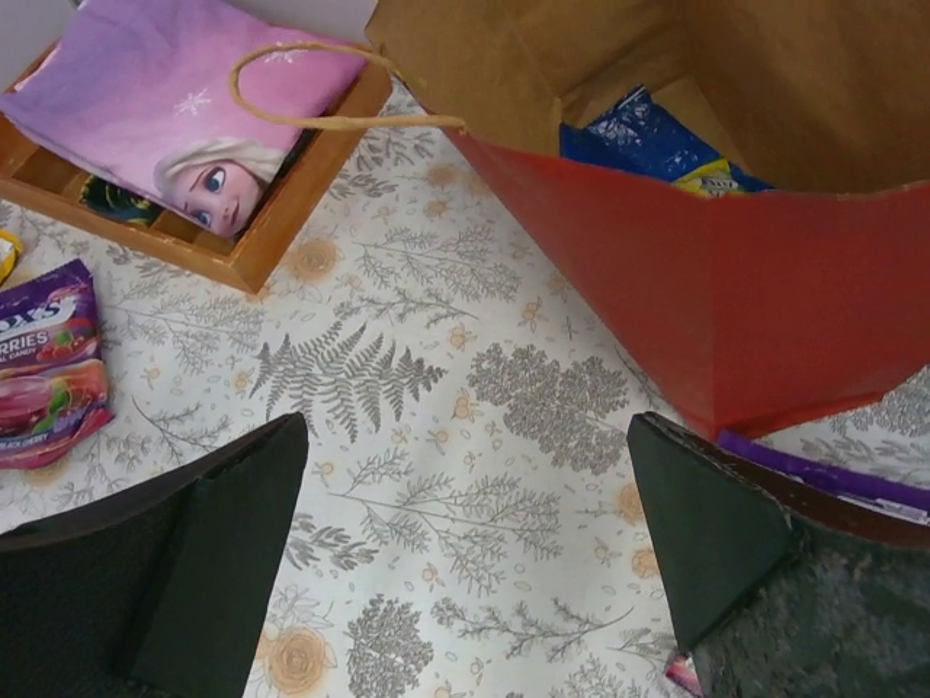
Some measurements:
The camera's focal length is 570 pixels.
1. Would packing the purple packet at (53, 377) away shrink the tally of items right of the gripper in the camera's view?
no
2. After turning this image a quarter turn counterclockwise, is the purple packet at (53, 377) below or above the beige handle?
below
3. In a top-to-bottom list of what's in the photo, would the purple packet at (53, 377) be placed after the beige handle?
yes
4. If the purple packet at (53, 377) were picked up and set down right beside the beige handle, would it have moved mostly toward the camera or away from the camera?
toward the camera
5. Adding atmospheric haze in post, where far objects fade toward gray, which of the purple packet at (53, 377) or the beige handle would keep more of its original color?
the beige handle
